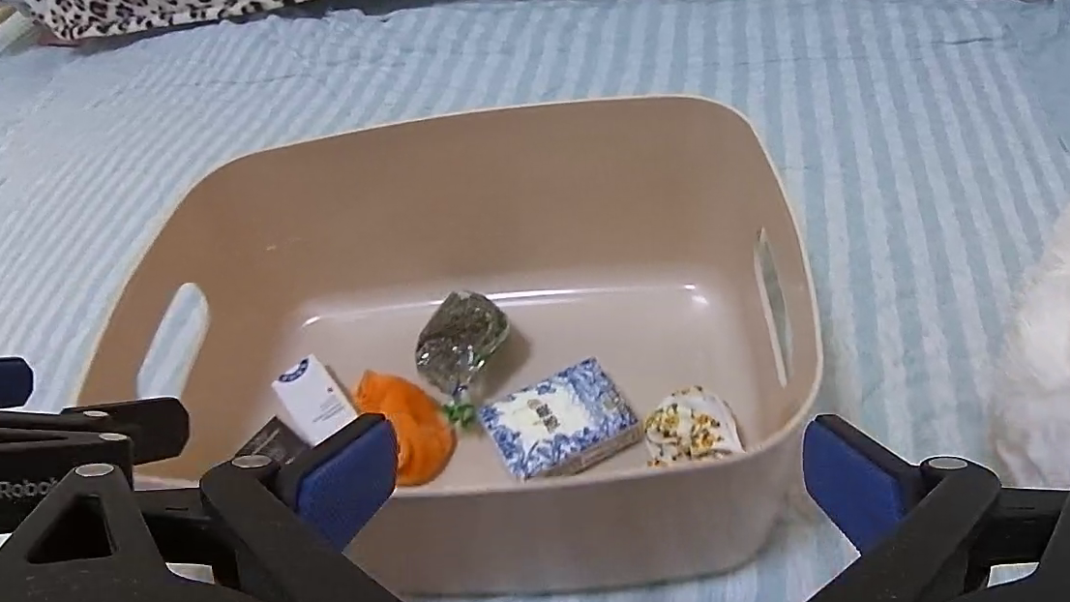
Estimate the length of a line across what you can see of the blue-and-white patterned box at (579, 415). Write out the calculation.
Physical span ≈ 6.4 cm
Opposite edges: (499, 452), (624, 395)
Apparent span = √((624 - 499)² + (452 - 395)²) = 137 px
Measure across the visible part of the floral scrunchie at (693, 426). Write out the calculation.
Physical span ≈ 4.2 cm
Opposite edges: (644, 435), (734, 416)
Apparent span = √((734 - 644)² + (435 - 416)²) = 92 px
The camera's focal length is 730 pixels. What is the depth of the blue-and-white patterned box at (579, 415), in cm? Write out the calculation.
Depth = focal length · physical span / apparent span = 730 · 6.4 / 137 = 34.1 cm
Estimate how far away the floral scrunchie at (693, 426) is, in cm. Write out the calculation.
Depth = focal length · physical span / apparent span = 730 · 4.2 / 92 = 33.3 cm
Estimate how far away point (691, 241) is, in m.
0.385
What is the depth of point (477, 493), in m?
0.199
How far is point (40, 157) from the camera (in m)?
0.574
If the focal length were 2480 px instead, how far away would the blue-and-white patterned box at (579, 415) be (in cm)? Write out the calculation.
Depth = focal length · physical span / apparent span = 2480 · 6.4 / 137 = 115.9 cm
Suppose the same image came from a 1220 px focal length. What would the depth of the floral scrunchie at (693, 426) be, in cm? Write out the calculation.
Depth = focal length · physical span / apparent span = 1220 · 4.2 / 92 = 55.7 cm
